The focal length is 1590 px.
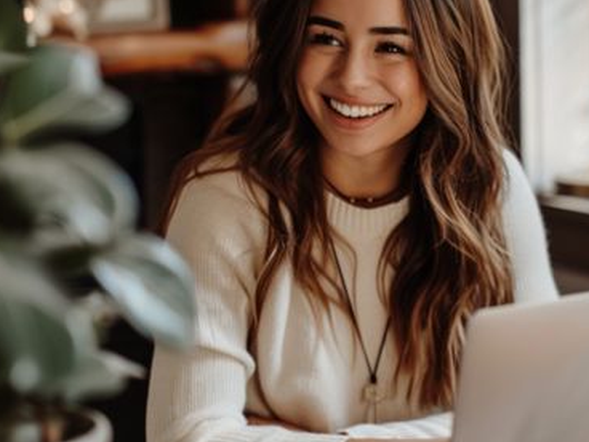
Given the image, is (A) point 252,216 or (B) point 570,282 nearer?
(A) point 252,216

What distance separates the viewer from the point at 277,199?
6.99 feet

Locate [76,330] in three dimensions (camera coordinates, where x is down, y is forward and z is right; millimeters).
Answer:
(66, 970, -132)

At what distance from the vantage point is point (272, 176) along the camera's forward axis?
7.03 feet

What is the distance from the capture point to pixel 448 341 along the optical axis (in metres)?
2.15

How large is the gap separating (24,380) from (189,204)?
1.17 metres

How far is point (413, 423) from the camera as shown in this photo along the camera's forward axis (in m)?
2.02

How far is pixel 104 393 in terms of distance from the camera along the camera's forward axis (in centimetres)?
103

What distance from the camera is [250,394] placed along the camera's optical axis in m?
2.12

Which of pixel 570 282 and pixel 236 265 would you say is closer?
pixel 236 265

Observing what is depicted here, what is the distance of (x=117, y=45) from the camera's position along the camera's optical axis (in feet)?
12.5

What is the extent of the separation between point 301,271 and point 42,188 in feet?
3.91

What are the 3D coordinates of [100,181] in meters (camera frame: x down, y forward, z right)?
(-0.02, 0.99, -0.12)

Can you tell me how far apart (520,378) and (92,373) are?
489 mm

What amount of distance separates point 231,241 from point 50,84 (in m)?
1.07

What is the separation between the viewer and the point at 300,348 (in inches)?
83.5

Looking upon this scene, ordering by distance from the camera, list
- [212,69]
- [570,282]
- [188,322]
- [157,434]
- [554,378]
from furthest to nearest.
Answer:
[212,69] > [570,282] > [157,434] > [554,378] > [188,322]

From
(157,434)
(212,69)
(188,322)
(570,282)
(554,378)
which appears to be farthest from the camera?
(212,69)

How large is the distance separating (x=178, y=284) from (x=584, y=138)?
8.65 feet

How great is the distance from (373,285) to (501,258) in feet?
0.63

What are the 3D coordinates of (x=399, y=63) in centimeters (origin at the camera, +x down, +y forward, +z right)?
(-21, 213, 14)

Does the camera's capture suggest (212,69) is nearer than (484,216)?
No

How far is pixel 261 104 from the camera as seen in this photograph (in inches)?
87.1
